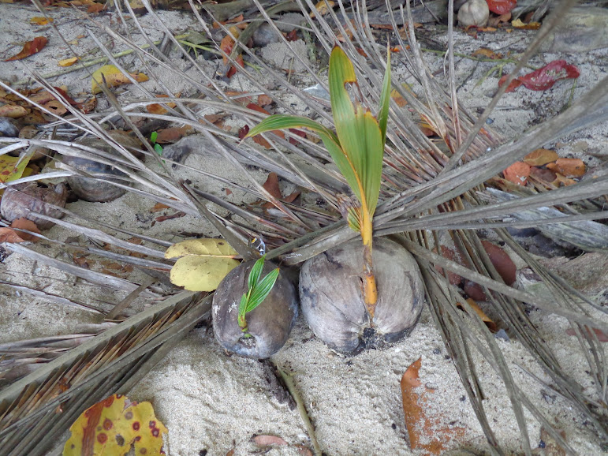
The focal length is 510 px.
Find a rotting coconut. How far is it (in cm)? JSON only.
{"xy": [347, 297], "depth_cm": 87.6}
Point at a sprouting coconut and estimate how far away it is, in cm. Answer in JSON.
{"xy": [347, 267], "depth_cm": 89.7}
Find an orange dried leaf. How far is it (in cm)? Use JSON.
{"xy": [116, 429], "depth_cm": 85.8}
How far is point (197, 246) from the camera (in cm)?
100.0
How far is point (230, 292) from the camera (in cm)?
91.5
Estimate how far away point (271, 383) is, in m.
0.963
